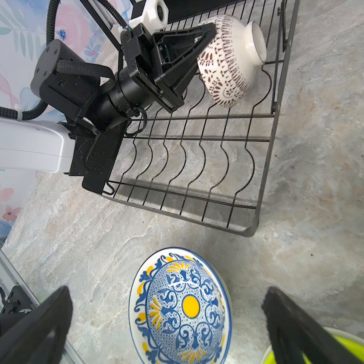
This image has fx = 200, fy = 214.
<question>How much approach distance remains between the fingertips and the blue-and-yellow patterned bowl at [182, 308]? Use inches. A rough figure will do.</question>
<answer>4 inches</answer>
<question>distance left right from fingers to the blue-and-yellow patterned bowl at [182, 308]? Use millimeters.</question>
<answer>right 14 millimeters</answer>
